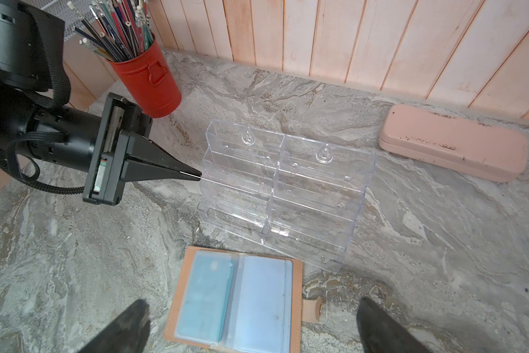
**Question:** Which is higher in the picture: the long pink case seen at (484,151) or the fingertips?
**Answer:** the long pink case seen at (484,151)

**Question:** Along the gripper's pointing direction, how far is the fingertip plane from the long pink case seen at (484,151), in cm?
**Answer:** 21.5 centimeters

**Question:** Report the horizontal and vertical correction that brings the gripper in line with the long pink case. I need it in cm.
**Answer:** right by 30.4 centimeters; up by 0.3 centimeters

